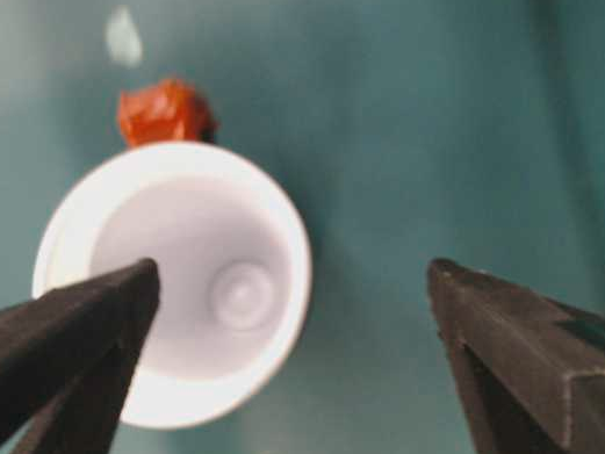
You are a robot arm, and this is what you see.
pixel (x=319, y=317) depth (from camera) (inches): 11.7
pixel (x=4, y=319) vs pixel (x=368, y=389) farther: pixel (x=368, y=389)
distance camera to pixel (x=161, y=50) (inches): 11.3
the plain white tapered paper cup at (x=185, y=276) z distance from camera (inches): 10.5
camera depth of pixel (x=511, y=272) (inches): 11.5
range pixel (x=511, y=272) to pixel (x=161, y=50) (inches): 6.5
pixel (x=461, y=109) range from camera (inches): 11.3
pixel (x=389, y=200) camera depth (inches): 11.5
